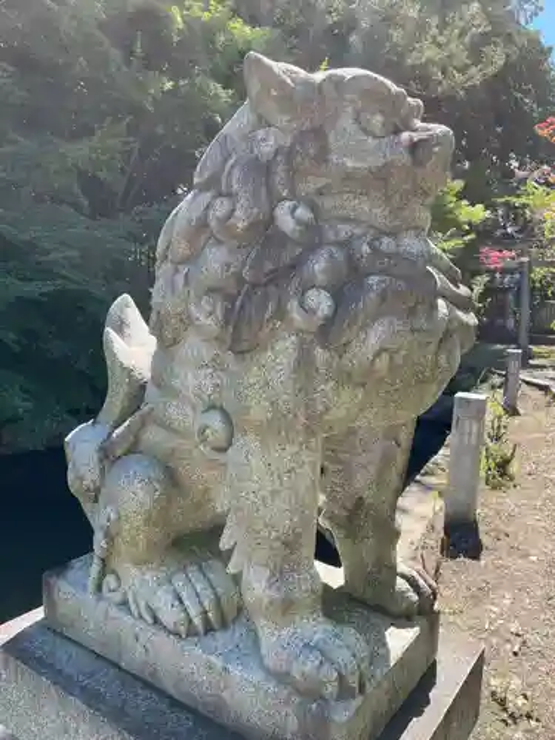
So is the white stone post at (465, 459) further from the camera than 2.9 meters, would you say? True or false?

True

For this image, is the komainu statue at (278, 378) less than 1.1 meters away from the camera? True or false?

False

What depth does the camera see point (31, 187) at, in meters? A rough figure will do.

Approx. 5.26 meters

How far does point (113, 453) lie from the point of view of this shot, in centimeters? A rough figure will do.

Approx. 192 centimeters

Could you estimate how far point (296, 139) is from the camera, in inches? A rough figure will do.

Approx. 65 inches

